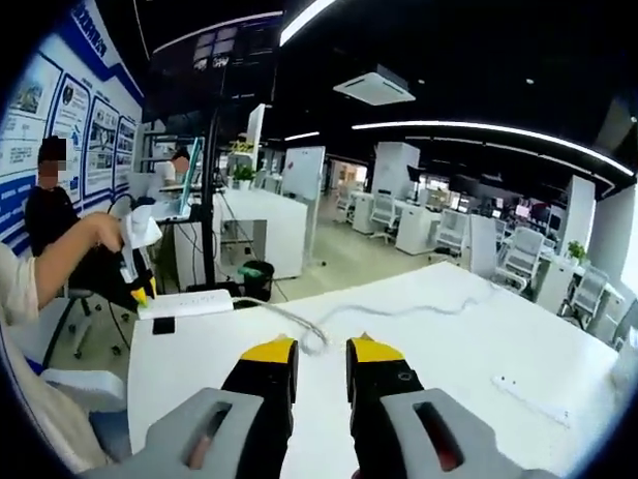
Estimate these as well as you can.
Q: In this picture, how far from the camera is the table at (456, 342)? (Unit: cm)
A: 38 cm
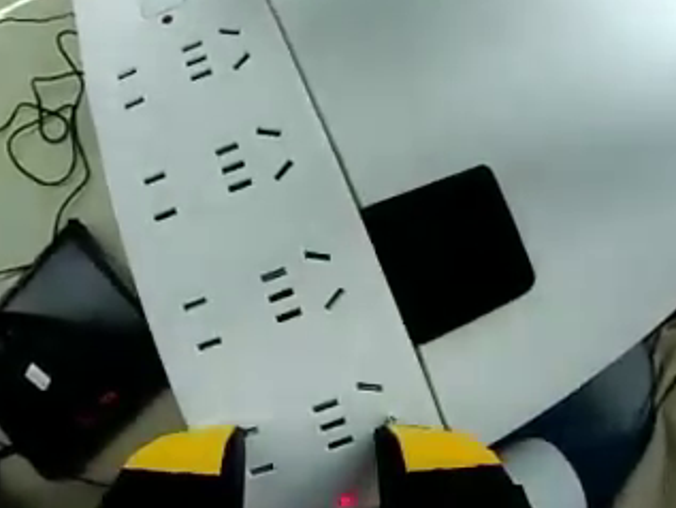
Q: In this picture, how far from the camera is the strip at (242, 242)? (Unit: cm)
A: 13 cm
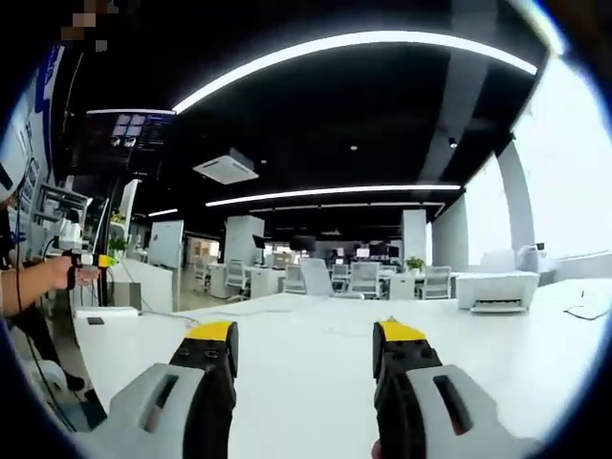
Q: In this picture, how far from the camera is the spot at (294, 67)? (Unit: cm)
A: 150 cm
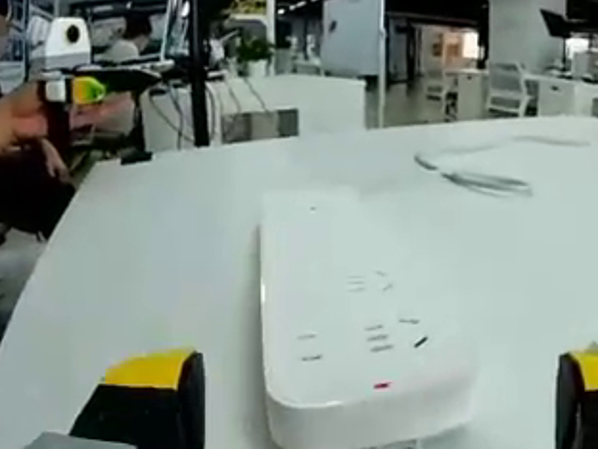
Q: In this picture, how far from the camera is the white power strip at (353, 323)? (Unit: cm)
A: 15 cm
